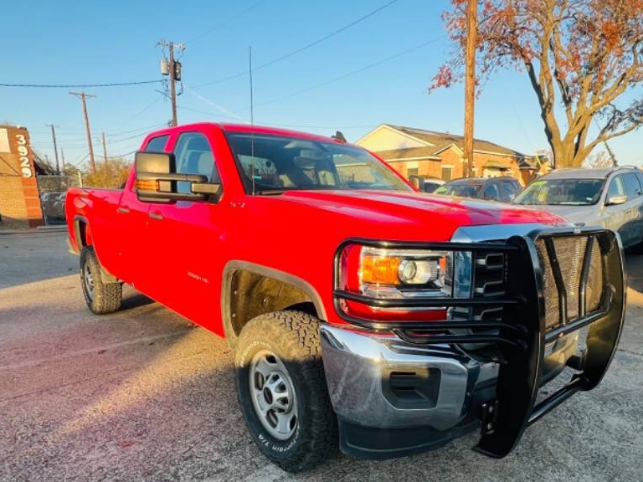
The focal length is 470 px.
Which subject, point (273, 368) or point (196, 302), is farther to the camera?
point (196, 302)

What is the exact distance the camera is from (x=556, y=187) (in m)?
8.18

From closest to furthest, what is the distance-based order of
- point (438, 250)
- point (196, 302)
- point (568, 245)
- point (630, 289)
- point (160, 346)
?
point (438, 250) → point (568, 245) → point (196, 302) → point (160, 346) → point (630, 289)

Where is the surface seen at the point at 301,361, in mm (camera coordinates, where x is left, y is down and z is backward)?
(84, 558, -2110)

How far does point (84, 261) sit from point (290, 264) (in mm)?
4374

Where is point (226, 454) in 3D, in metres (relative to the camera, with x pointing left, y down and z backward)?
(0.52, 1.19, -2.55)

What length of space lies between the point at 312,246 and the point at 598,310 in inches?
63.0

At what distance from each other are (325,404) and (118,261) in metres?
3.33

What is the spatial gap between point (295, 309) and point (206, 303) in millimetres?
842

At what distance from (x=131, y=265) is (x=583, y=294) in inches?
144

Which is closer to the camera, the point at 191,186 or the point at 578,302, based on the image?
the point at 578,302

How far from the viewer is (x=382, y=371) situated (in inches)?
68.3

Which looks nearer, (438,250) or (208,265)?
(438,250)

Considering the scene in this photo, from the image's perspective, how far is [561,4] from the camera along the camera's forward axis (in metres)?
18.9

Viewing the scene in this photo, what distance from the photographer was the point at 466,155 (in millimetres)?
14460

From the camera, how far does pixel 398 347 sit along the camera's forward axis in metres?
1.76

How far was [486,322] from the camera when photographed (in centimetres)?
181

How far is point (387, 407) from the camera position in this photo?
68.6 inches

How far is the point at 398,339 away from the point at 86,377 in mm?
2947

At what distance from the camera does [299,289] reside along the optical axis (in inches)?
88.1

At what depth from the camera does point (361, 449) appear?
187cm

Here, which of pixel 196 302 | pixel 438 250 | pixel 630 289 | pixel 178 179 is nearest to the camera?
pixel 438 250

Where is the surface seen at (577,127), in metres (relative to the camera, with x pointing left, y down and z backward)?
(-10.99, -4.78, -19.80)
